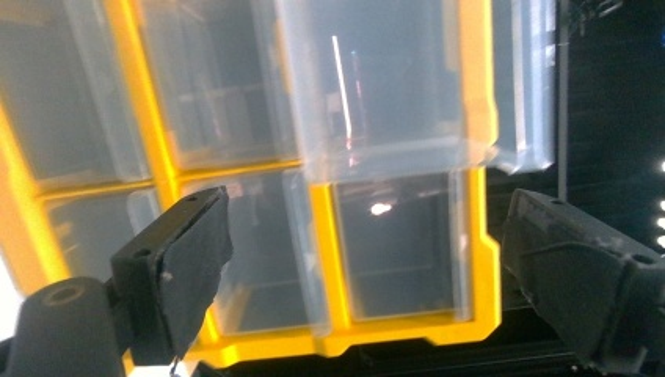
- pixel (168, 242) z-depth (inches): 3
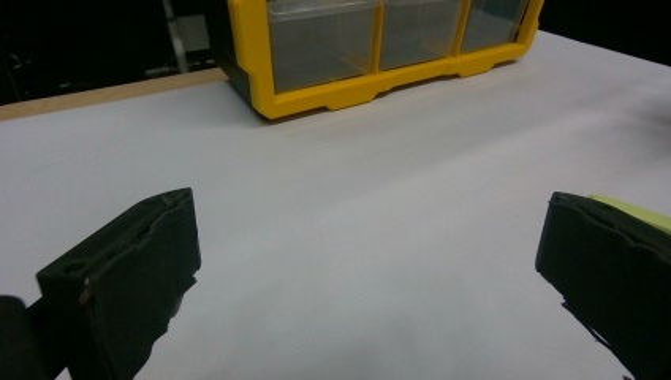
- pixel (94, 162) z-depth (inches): 11
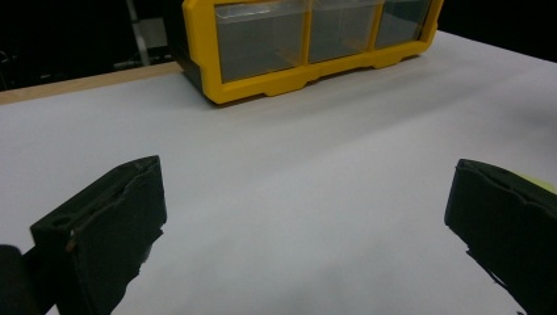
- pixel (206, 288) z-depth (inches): 7
